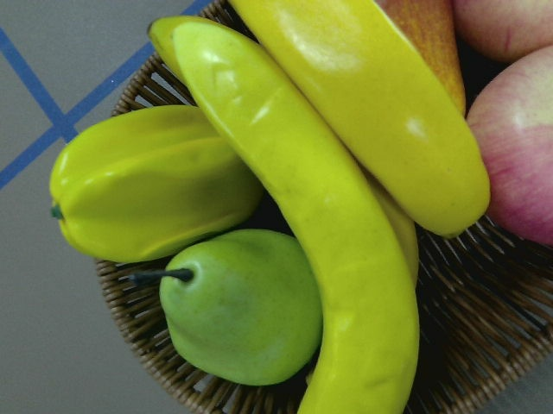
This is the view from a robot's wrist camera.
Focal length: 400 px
Is the point at (270, 260) nearer than 300 millimetres to the camera or not?
Yes
Say how far the point at (517, 392) is from the point at (136, 193). No need to be exact. Spell it out.
Two hundred fifteen millimetres
distance camera the point at (16, 94)
No need to be exact. Spell it out.
Two hundred seventy-five millimetres
Compared with the point at (426, 57), is the point at (75, 297) closer to the camera?
No
Is the point at (136, 193) nearer the camera than the point at (517, 392), or is it the reverse?
The point at (136, 193)
How much is the distance from the point at (426, 57) to the point at (419, 194)? No need to be exact. Spell it out.
Sixty-three millimetres
Quick check: how far is the point at (270, 260) from the point at (75, 297)? No need to be exact. Spell it out.
One hundred fifty-seven millimetres
camera to the point at (419, 194) distance pls
No need to be exact. Spell it out.
One hundred forty-nine millimetres
